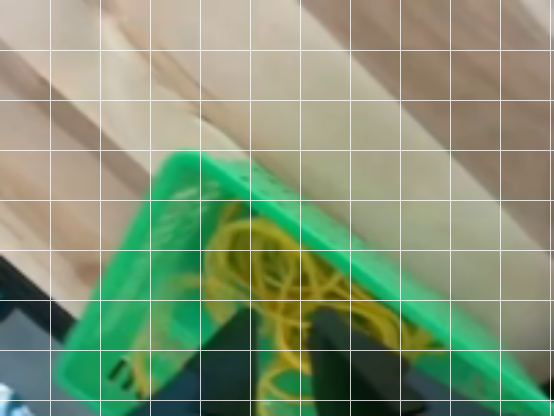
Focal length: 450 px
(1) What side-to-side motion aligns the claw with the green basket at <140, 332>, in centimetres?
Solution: left 5.8
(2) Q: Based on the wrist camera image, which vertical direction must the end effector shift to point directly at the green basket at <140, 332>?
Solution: down
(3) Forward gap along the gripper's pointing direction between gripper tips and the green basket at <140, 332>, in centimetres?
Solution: 8.2
